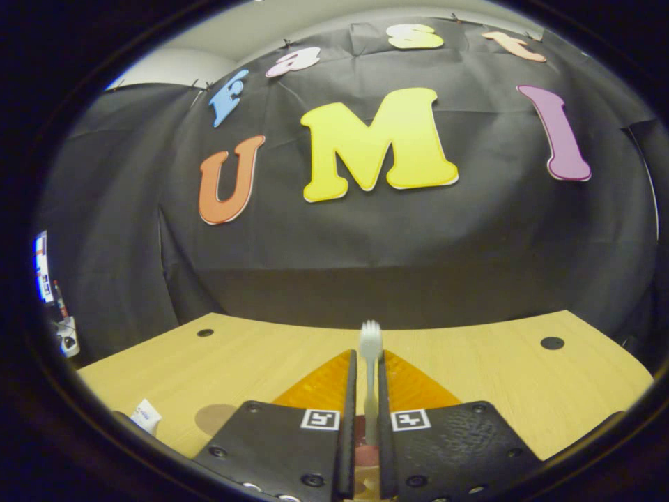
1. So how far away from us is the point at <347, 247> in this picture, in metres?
0.49 metres, roughly.
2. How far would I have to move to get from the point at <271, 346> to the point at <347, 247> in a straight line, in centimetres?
Somewhere around 31 centimetres.
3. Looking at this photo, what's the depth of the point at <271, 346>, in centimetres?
Maybe 46 centimetres.
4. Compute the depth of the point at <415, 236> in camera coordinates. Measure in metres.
It's 0.43 metres away.
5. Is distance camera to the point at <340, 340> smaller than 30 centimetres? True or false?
false
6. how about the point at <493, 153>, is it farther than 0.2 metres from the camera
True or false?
true
